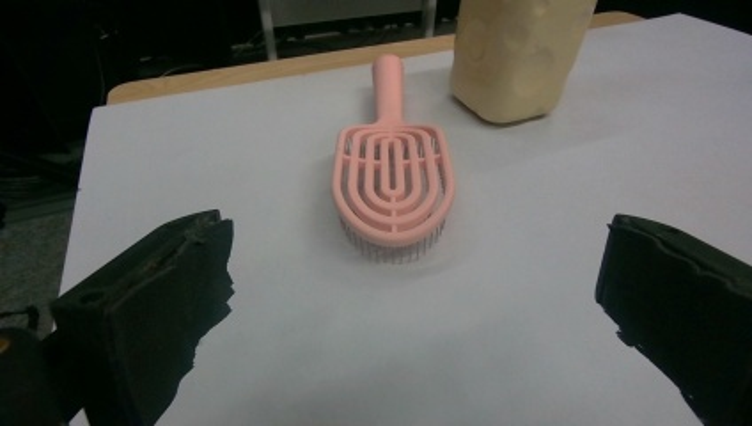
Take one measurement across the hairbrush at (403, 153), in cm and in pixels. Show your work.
True span ≈ 7.2 cm
Opposite edges: (336, 153), (447, 153)
Span in the image = 447 − 336 = 111 px
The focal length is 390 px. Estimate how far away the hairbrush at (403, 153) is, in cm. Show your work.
Depth = focal length × true span / span in the image = 390 × 7.2 / 111 = 25.3 cm
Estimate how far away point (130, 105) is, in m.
0.357
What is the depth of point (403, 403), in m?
0.171
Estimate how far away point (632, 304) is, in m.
0.081
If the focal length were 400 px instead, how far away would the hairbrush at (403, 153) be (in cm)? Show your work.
Depth = focal length × true span / span in the image = 400 × 7.2 / 111 = 25.9 cm
